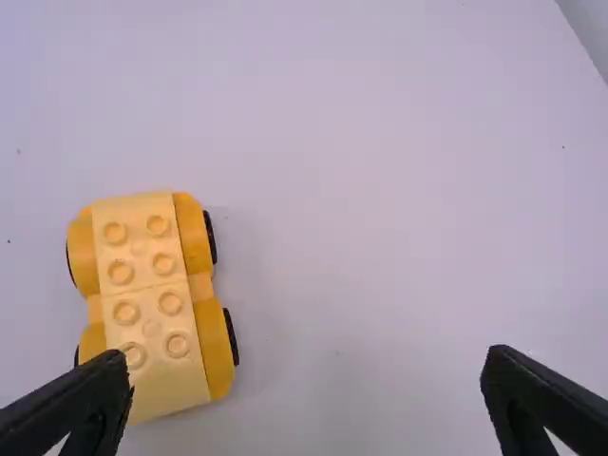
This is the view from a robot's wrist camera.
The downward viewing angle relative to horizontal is 65 deg.
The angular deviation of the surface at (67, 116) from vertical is 90 deg.
